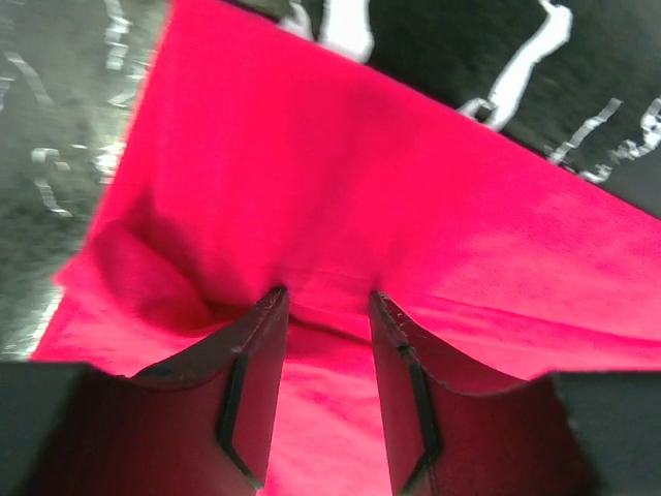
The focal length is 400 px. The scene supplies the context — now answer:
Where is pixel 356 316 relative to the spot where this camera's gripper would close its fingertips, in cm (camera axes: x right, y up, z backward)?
(1.2, -0.6, -0.9)

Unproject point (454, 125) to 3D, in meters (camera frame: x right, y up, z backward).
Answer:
(0.037, 0.038, -0.119)

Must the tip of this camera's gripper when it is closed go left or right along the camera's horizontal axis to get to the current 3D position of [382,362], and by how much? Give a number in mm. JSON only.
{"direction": "right", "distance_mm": 18}

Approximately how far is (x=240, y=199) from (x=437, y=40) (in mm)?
74

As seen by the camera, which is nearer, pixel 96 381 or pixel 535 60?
pixel 96 381

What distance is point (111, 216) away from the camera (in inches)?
4.96

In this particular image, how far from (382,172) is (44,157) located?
0.102 metres

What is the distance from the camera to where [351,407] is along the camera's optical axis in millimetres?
187

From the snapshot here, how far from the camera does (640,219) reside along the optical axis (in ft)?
0.459

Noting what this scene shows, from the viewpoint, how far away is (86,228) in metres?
0.133

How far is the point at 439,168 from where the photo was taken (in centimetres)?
12.7

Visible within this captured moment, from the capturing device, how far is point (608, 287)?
0.154 m

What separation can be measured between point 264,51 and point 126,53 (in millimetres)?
37

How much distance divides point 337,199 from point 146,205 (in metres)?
0.061

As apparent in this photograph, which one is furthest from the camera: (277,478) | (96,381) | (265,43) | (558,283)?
(277,478)

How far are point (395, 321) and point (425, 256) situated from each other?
40 mm

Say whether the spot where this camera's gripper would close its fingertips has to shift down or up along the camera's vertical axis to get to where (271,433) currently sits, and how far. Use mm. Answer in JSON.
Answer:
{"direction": "down", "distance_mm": 37}

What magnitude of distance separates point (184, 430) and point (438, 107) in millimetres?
104

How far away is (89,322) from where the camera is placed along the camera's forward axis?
15.0cm

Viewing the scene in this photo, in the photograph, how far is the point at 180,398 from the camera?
0.051 metres

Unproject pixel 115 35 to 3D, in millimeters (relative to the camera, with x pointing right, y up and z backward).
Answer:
(-57, 56, -104)

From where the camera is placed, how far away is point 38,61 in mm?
106

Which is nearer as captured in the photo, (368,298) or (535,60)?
(535,60)

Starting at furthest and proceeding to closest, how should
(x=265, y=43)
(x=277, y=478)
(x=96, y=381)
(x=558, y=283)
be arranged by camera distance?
(x=277, y=478), (x=558, y=283), (x=265, y=43), (x=96, y=381)

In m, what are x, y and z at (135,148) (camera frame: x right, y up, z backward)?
(-0.058, 0.031, -0.118)

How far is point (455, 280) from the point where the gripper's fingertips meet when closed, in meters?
0.049
